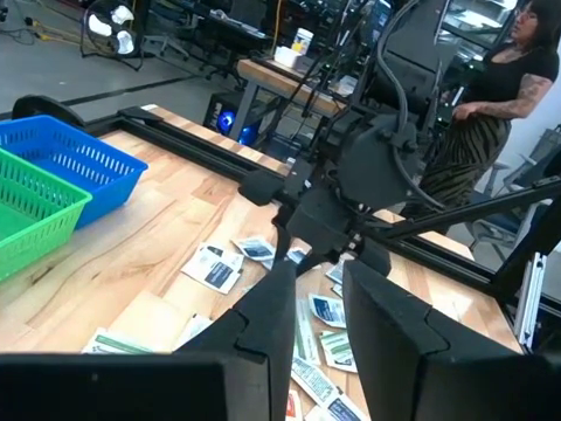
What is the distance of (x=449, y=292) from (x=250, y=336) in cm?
61.6

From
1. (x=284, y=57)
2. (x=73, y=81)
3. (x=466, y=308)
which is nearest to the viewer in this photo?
(x=466, y=308)

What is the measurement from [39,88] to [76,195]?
2914 mm

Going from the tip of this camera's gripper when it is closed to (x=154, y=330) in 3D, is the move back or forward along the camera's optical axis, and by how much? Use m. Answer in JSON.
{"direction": "forward", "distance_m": 0.226}

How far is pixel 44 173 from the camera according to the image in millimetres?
370

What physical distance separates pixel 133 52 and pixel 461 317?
4.118 m

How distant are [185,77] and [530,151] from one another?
378.9 cm

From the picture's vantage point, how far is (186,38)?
15.193 ft

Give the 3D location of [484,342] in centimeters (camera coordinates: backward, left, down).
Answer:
(-6.1, -3.4, 2.2)

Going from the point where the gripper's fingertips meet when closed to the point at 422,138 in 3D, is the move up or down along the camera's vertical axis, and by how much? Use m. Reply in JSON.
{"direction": "up", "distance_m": 0.085}

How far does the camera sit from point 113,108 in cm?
287.2

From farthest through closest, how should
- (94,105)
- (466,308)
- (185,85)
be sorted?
(185,85)
(94,105)
(466,308)

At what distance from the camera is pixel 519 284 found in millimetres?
622

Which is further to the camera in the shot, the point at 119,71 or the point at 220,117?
the point at 119,71

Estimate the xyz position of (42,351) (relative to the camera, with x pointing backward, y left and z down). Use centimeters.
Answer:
(-28.2, 17.8, 10.5)

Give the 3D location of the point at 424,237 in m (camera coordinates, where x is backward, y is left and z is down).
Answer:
(-0.733, -0.282, 0.053)

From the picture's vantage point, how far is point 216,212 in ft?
1.796

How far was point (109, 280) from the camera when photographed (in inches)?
14.41

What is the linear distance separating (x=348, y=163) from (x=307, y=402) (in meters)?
0.211

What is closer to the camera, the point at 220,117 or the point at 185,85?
the point at 220,117

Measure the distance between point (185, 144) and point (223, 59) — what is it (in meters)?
4.338

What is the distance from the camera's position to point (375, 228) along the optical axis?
25.65 inches

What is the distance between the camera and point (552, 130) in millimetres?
3690

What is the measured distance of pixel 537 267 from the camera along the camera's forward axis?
593 millimetres

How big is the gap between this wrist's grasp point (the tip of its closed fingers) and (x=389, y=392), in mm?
42

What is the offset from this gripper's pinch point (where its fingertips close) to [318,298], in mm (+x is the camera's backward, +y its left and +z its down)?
(-351, -35, 87)

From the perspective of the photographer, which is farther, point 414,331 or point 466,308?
point 466,308
